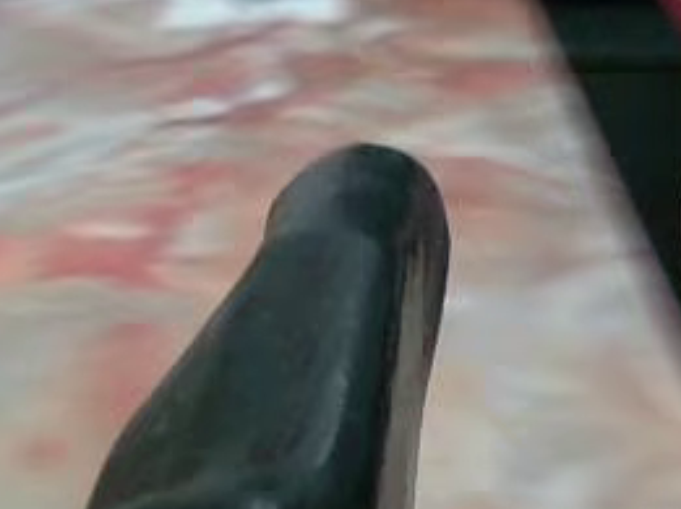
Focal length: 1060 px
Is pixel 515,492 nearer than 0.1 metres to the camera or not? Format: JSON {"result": false}
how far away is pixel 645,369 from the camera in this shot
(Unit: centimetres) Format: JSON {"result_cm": 29.5}
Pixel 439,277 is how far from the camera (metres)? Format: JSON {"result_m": 0.093}
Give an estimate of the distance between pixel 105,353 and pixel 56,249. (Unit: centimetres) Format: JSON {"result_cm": 6.8}
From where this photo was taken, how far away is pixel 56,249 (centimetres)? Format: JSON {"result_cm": 36.9}
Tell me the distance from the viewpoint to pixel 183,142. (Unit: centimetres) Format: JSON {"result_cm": 44.2}
